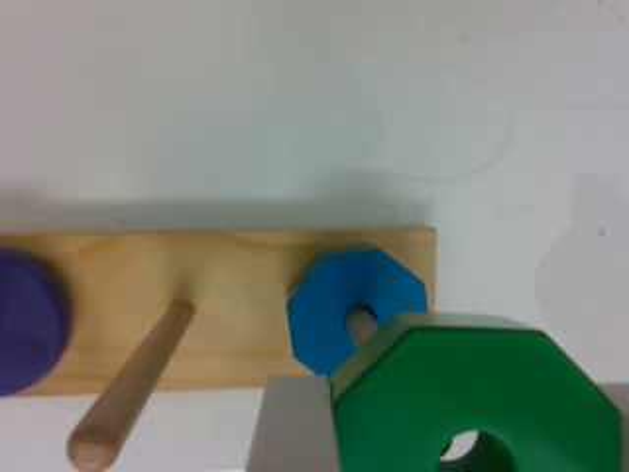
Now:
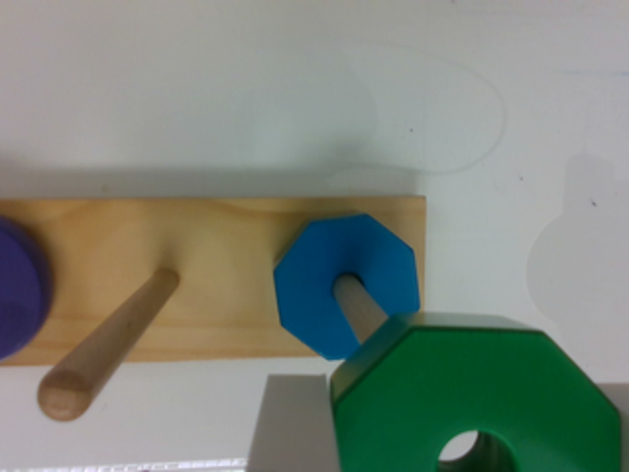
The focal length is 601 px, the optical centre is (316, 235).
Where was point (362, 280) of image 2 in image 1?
[374, 313]
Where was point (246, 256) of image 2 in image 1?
[259, 288]
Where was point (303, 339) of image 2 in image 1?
[316, 371]
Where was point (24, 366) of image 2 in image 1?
[44, 396]
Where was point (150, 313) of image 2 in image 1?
[168, 352]
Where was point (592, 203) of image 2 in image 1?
[600, 232]
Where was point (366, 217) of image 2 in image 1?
[377, 251]
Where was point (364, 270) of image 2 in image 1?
[376, 303]
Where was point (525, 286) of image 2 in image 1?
[535, 314]
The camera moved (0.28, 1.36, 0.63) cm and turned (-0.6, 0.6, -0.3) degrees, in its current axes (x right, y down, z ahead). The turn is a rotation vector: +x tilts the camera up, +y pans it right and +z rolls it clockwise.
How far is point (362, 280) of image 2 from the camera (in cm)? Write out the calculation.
Same point in image 1: (374, 313)
Lens distortion: small
Without the rotation = (374, 313) rotated by (0.6, -0.6, 0.3) degrees = (367, 307)
Shift in y = 307 - 280 = 27 px
Pixels from centre = 307 - 235 = 72 px
Depth = (focal length · move down - pixels from centre · move ahead) / shift = (601 · 1.36 - 72 · 0.63) / 27 = (817.36 - 45.36) / 27 = 772 / 27 = 28.6 cm
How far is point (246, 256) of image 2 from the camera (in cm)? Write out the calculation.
Same point in image 1: (259, 288)
Lens distortion: small
Without the rotation = (259, 288) rotated by (0.6, -0.6, 0.3) degrees = (252, 281)
Shift in y = 281 - 256 = 25 px
Pixels from centre = 281 - 235 = 46 px
Depth = (focal length · move down - pixels from centre · move ahead) / shift = (601 · 1.36 - 46 · 0.63) / 25 = (817.36 - 28.98) / 25 = 788.38 / 25 = 31.5 cm
